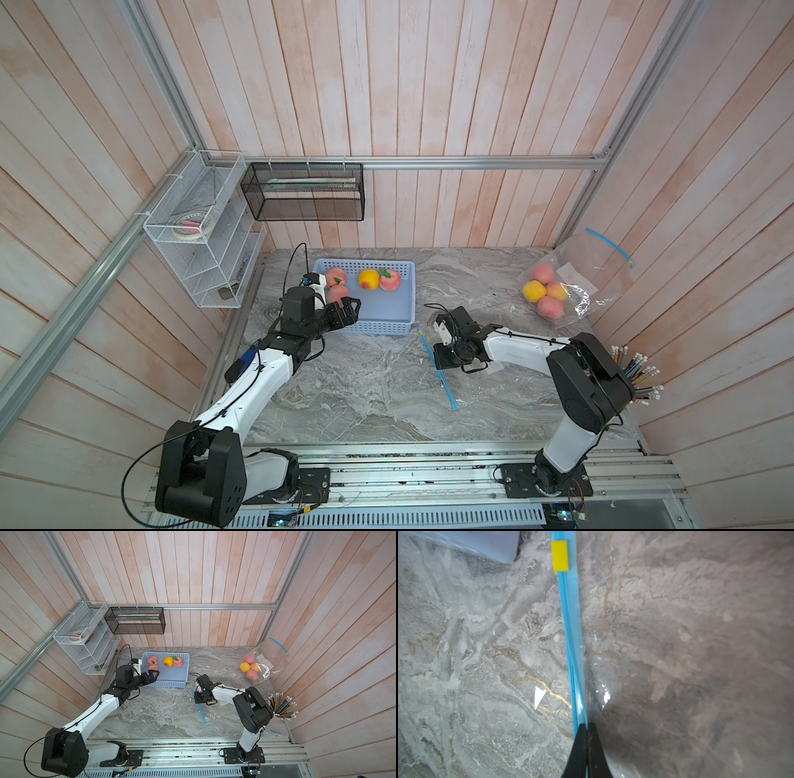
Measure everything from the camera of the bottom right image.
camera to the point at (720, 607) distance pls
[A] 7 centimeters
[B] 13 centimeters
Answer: A
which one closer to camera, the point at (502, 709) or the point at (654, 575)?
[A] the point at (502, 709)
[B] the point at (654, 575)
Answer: B
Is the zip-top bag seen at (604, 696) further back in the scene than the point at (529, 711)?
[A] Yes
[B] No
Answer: B
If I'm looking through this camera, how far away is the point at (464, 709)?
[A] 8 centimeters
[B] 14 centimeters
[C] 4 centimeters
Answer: B
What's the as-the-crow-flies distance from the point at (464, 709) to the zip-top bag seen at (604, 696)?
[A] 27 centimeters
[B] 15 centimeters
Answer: B
